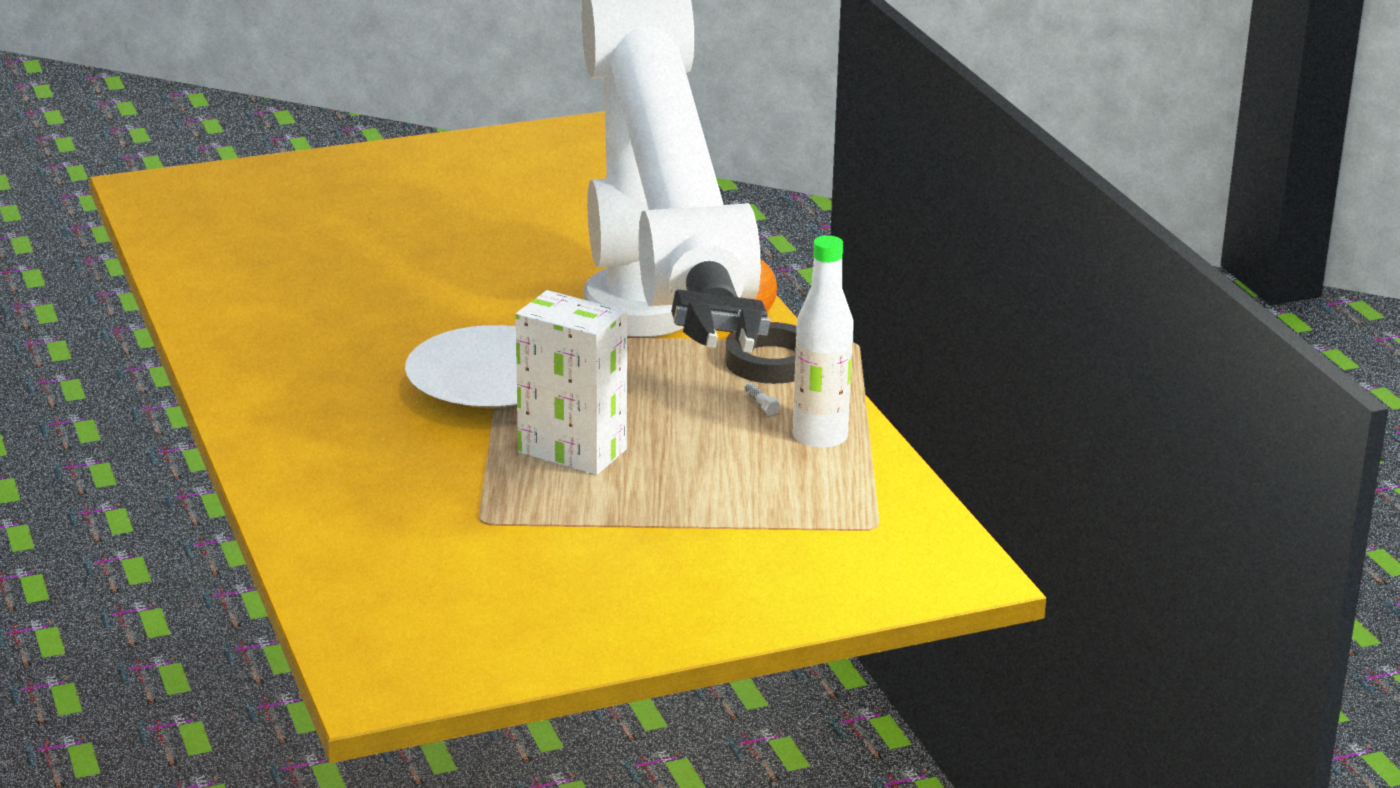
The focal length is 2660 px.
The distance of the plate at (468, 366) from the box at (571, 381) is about 0.27 meters.
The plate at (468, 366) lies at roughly 3.01 meters from the camera.
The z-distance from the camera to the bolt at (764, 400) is 2.93 meters.
